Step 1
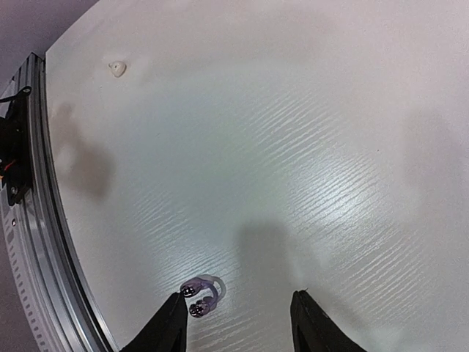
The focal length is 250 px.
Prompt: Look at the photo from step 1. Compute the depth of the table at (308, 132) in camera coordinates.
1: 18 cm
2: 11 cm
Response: 1

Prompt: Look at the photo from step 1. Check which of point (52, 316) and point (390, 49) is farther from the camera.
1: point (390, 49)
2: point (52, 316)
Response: 2

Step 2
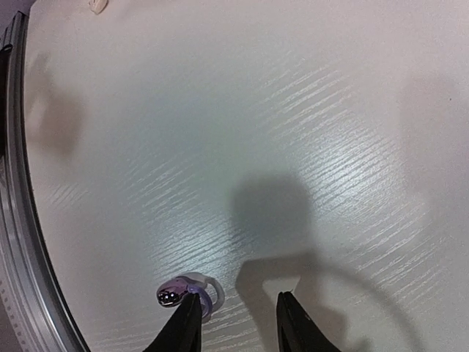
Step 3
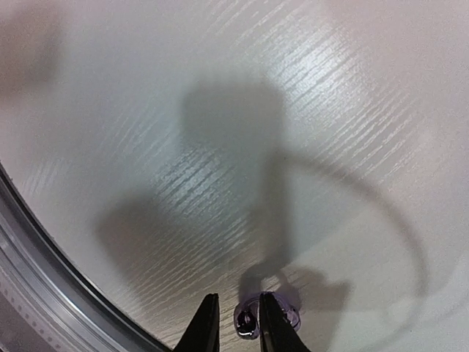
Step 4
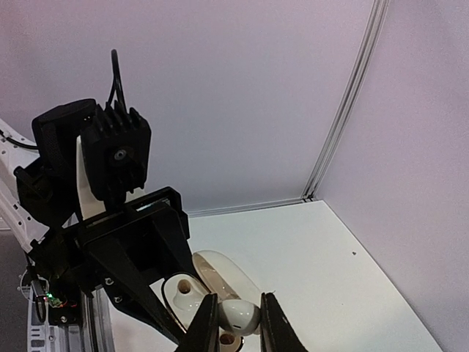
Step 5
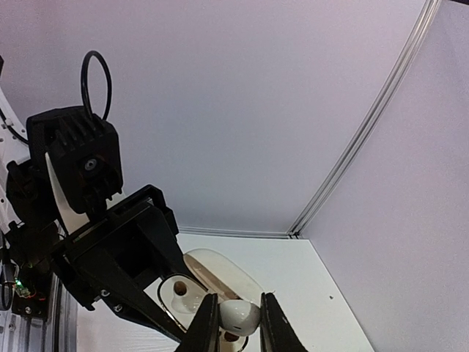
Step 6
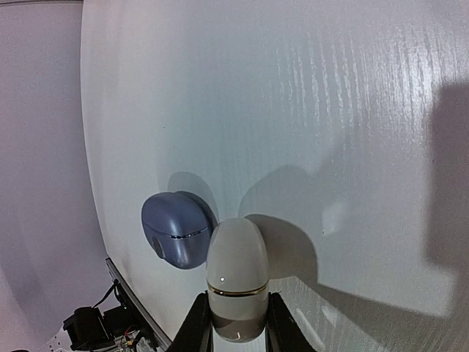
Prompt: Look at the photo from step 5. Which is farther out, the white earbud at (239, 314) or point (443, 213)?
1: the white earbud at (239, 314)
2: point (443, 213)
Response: 2

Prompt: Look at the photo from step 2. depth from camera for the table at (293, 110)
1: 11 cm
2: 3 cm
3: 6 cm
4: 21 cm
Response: 1

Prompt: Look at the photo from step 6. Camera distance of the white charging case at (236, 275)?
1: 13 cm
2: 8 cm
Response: 2

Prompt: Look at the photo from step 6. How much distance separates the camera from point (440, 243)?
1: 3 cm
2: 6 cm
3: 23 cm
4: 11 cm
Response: 2

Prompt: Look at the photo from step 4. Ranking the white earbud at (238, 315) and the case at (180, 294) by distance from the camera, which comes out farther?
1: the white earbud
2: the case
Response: 2

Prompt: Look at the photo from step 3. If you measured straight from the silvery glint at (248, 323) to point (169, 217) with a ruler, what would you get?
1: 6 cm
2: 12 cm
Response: 1

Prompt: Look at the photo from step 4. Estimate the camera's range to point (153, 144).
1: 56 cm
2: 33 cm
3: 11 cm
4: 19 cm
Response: 1

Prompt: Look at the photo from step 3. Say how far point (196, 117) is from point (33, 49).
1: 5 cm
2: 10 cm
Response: 2

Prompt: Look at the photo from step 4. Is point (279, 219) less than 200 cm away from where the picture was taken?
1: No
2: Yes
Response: 2

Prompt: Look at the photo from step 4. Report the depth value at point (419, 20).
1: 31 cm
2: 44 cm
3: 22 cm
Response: 2

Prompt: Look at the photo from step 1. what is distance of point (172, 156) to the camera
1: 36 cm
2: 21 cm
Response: 2

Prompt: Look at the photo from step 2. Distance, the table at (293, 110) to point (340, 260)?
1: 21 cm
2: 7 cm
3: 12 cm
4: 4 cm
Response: 2

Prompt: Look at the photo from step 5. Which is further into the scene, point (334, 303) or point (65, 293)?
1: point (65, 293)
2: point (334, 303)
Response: 2

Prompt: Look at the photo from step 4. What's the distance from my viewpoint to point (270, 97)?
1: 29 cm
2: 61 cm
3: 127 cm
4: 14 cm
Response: 2

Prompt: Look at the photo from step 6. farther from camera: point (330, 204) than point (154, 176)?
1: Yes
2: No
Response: 2

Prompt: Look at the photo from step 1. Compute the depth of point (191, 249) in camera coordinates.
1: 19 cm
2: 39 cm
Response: 1

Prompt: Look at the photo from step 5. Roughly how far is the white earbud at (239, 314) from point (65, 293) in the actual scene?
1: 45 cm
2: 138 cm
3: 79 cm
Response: 1

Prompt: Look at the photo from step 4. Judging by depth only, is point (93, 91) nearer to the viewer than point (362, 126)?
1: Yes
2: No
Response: 1

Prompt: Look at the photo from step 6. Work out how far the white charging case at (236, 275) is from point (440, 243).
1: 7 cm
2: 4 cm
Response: 1

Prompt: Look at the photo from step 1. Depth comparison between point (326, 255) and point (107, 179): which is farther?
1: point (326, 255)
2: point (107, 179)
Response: 2

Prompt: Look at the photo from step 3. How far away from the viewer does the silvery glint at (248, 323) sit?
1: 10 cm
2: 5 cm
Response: 1

